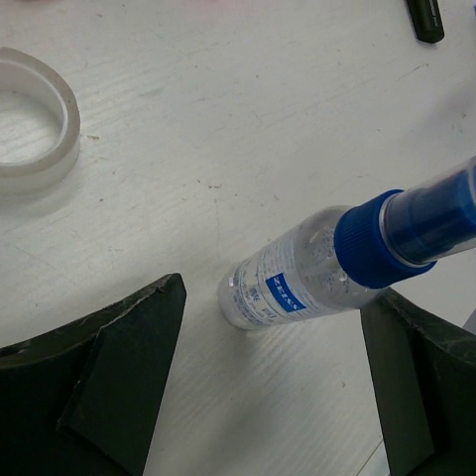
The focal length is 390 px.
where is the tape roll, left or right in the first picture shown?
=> Left.
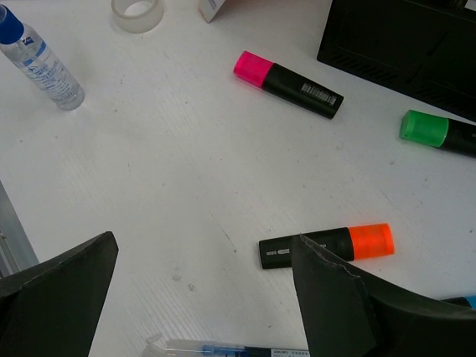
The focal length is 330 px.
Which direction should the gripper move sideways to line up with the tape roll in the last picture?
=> Left.
